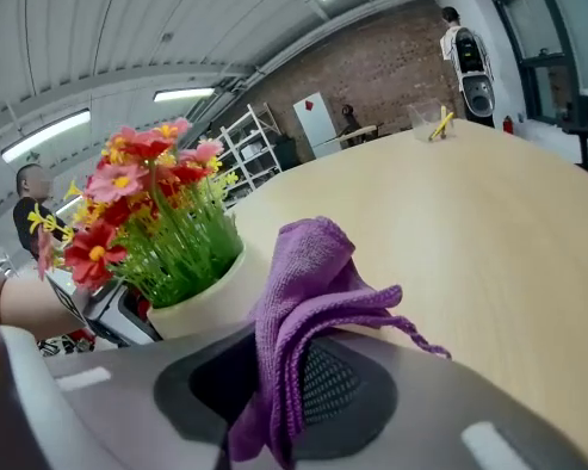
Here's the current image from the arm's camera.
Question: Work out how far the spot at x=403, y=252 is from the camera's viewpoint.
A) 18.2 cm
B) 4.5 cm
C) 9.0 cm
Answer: A) 18.2 cm

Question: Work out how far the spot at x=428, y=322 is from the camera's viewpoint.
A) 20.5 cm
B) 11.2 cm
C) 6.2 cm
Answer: B) 11.2 cm

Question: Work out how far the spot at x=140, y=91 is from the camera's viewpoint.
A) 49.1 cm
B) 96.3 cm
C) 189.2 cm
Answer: C) 189.2 cm

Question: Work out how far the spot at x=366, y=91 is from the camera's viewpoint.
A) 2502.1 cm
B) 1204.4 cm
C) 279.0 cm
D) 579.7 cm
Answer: C) 279.0 cm

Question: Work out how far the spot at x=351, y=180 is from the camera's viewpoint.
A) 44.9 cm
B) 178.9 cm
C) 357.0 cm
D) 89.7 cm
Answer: A) 44.9 cm

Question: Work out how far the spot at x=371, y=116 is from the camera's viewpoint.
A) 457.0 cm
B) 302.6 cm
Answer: B) 302.6 cm

